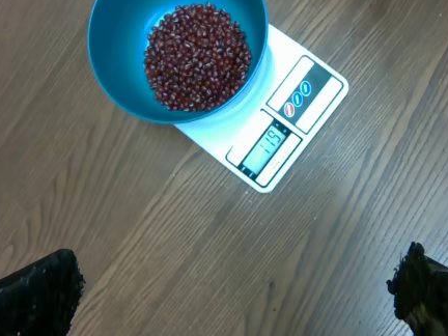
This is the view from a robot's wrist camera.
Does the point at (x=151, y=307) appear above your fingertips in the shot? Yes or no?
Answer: no
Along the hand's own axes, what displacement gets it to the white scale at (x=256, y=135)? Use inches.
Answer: right 0.5 inches, down 2.9 inches and forward 10.3 inches
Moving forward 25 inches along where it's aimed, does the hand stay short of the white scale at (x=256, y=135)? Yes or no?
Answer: no
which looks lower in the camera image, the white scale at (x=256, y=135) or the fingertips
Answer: the fingertips
